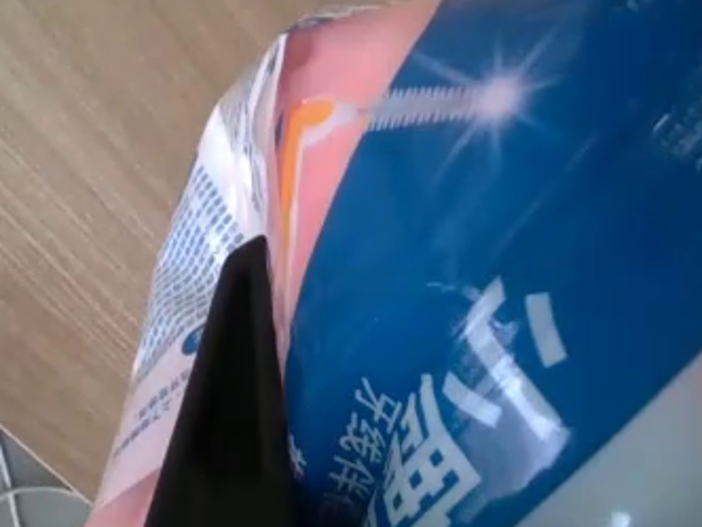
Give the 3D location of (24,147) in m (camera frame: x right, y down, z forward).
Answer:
(-0.164, -0.059, 0.332)

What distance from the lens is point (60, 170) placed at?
0.341 meters

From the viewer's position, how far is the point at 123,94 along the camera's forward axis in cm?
36.5

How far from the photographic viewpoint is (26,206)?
0.330m

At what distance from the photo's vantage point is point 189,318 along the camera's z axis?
0.122 metres

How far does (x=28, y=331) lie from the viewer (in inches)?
12.81

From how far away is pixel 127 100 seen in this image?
367 millimetres

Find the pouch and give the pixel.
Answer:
(557, 352)

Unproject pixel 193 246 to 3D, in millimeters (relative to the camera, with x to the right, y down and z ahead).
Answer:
(-32, -3, 136)

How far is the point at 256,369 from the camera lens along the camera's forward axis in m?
0.085

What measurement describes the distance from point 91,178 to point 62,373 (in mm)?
103

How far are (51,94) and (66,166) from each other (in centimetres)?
3.8

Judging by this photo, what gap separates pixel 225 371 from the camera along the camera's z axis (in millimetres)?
85

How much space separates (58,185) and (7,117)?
0.134 feet
